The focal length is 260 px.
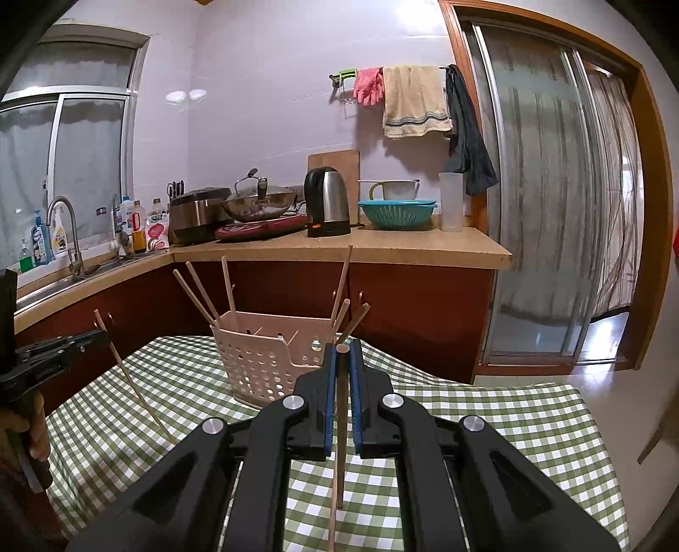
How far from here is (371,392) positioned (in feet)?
0.277

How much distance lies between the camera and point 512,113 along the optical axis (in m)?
0.949

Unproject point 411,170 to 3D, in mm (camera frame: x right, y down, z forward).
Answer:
(303, -507, 1030)

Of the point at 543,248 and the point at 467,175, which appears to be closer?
the point at 467,175

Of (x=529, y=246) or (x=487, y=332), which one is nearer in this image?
(x=529, y=246)

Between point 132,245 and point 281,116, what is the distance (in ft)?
3.361

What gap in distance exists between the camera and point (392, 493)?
8.88 inches

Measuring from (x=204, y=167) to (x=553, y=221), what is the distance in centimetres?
211.2

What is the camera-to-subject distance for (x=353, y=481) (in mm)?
248

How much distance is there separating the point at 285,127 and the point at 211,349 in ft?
3.688

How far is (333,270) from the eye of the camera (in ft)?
2.229

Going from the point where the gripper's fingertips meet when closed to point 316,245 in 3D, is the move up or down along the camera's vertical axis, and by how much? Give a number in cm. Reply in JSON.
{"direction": "up", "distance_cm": 14.3}

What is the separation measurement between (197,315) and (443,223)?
1009 mm

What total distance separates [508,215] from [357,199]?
0.724 meters

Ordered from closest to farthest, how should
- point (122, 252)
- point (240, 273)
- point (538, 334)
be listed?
point (240, 273)
point (122, 252)
point (538, 334)

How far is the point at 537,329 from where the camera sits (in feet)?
4.105

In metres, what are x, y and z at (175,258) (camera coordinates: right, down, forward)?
(-0.654, -0.109, 0.870)

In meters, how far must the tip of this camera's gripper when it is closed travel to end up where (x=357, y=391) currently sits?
0.044

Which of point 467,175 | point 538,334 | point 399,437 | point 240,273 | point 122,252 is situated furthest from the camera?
point 538,334

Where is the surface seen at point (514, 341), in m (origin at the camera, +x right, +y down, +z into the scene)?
(1.068, 0.341, 1.321)

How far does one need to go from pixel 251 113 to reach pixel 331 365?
1.536 meters

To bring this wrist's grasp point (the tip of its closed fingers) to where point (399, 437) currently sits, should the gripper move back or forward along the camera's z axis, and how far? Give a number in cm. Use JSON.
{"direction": "back", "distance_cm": 6.5}

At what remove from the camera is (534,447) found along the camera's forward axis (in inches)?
9.15

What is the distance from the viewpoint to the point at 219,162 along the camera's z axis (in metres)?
1.317

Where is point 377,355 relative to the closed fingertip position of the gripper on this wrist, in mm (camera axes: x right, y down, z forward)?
(85, 127, 467)

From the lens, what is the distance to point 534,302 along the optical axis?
122.1 centimetres

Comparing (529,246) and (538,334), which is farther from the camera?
(538,334)
